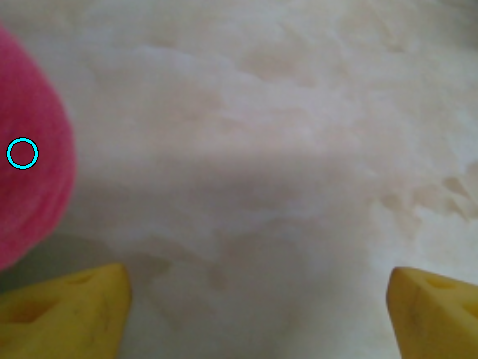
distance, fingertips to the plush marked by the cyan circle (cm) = 7.6
